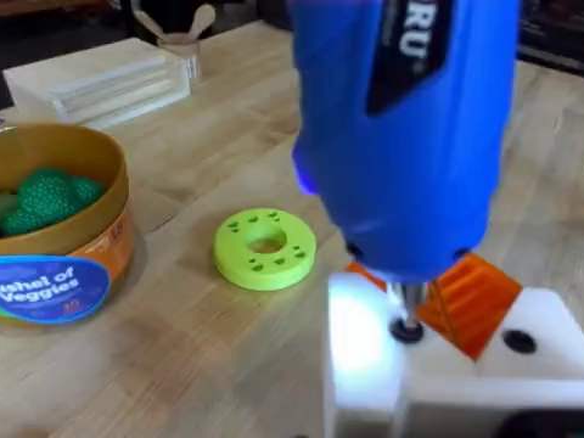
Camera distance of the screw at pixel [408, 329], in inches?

3.5 in

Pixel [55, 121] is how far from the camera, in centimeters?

51.2 cm

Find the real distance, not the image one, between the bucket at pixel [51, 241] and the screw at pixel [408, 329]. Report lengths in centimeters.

24.7 cm

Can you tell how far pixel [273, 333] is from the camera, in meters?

0.331 m

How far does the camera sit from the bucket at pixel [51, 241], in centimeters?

27.0 cm

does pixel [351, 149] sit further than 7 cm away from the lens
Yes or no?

Yes

